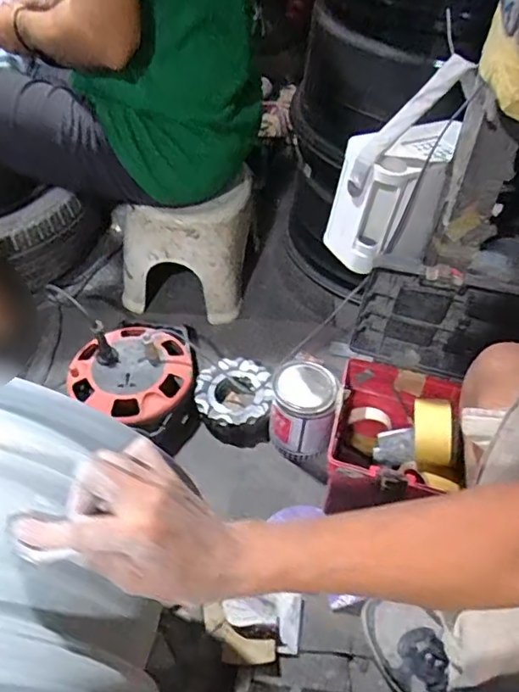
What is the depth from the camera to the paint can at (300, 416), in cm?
85.2
